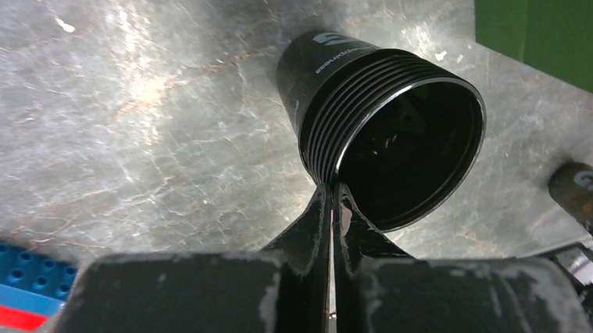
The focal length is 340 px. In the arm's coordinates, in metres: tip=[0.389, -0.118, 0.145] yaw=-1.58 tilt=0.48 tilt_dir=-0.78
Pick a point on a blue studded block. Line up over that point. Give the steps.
Blue studded block: at (31, 271)
Going straight down, the gripper lands at: (272, 87)
Gap right in the picture ~ -0.193 m
Gap up in the picture ~ -0.113 m
Picture right, in the arm's axes = (cos(yaw), sin(yaw)) = (cos(-1.58), sin(-1.58)) = (-0.009, -1.000)
Picture up, in the arm's axes = (-sin(yaw), cos(yaw)) = (1.000, -0.009)
Move = gap right * picture right + gap up * picture up = -0.193 * (-0.009, -1.000) + (-0.113) * (1.000, -0.009) = (-0.111, 0.194) m
New position = tip + move = (0.389, -0.118) + (-0.111, 0.194) = (0.278, 0.076) m
Length of the move = sqrt((-0.111)**2 + 0.194**2) = 0.224 m
Lined up already (within 0.02 m)? 0.224 >= 0.02, so no
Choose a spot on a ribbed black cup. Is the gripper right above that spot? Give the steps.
Ribbed black cup: at (376, 138)
Going straight down, the gripper lands at: (272, 87)
Gap right in the picture ~ 0.047 m
Gap up in the picture ~ -0.011 m
Picture right, in the arm's axes = (cos(yaw), sin(yaw)) = (cos(-1.58), sin(-1.58)) = (-0.009, -1.000)
Picture up, in the arm's axes = (-sin(yaw), cos(yaw)) = (1.000, -0.009)
Move = gap right * picture right + gap up * picture up = 0.047 * (-0.009, -1.000) + (-0.011) * (1.000, -0.009) = (-0.011, -0.047) m
New position = tip + move = (0.389, -0.118) + (-0.011, -0.047) = (0.378, -0.165) m
Length of the move = sqrt((-0.011)**2 + (-0.047)**2) = 0.048 m
Lined up (within 0.02 m)? 0.048 >= 0.02, so no
